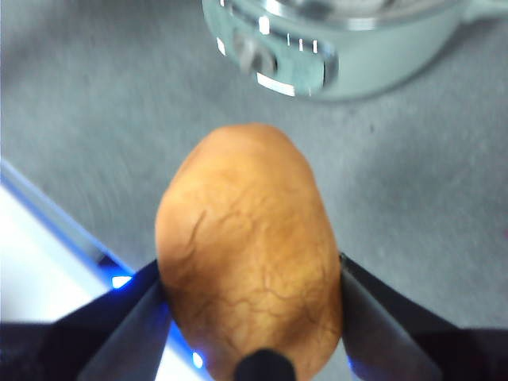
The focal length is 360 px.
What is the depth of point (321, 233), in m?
0.10
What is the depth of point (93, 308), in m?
0.09
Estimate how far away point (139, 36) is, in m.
0.38
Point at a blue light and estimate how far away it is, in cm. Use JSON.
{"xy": [48, 263], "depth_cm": 35.9}
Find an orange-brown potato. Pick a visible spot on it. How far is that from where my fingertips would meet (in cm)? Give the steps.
Where the fingertips would meet: pixel (263, 275), depth: about 12.3 cm
Orange-brown potato: pixel (250, 263), depth: about 8.9 cm
Ahead = object depth - fingertip depth = 8.9 - 12.3 = -3.4 cm
Right of the fingertips: about -0.3 cm
Down from the fingertips: about -1.1 cm
Total distance = sqrt(ahead^2 + right^2 + down^2) = sqrt((-3.4)^2 + (-0.3)^2 + (-1.1)^2) = 3.6 cm
